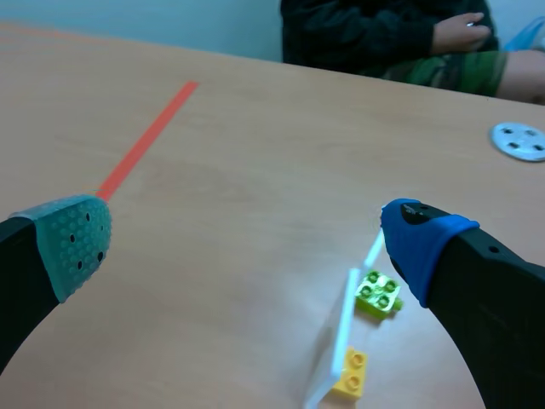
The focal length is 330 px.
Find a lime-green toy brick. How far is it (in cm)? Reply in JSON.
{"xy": [377, 298], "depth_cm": 29.2}
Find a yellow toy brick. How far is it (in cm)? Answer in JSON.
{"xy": [349, 388], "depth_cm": 24.9}
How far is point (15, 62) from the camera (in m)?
0.562
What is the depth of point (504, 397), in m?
0.068
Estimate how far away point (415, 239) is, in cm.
9.4
